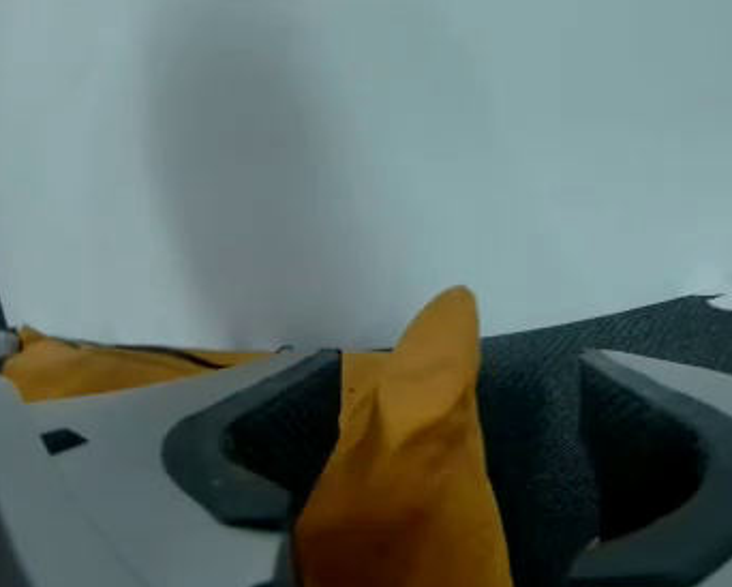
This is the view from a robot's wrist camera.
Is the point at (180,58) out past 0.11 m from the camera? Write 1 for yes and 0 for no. 1
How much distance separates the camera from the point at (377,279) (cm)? 25.5 cm
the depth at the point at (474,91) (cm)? 17.3 cm
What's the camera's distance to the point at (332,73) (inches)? 8.0 in
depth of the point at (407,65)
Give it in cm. 18.2 cm
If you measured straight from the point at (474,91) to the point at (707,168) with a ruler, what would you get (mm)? 178 mm
